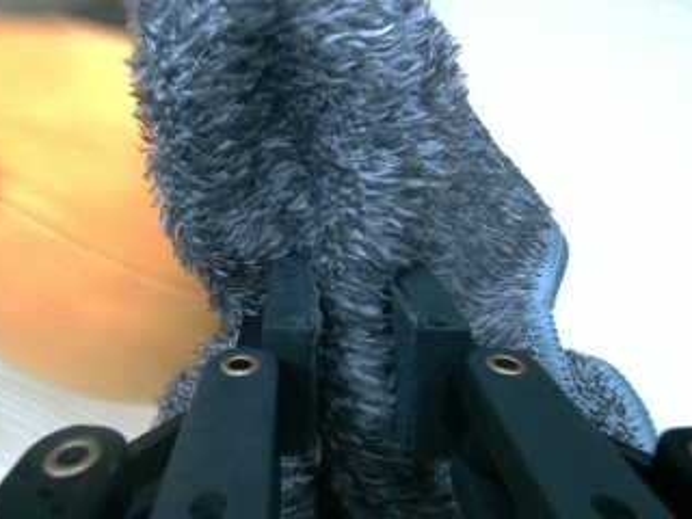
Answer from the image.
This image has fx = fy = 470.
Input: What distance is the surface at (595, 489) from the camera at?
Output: About 0.050 m from the camera.
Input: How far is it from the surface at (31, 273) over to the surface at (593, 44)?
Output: Best guess: 0.332 m.
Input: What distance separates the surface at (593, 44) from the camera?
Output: It's roughly 0.305 m from the lens.
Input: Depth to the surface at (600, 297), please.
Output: It's about 0.203 m away.
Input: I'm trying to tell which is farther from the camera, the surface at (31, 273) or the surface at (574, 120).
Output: The surface at (574, 120), it's more distant.
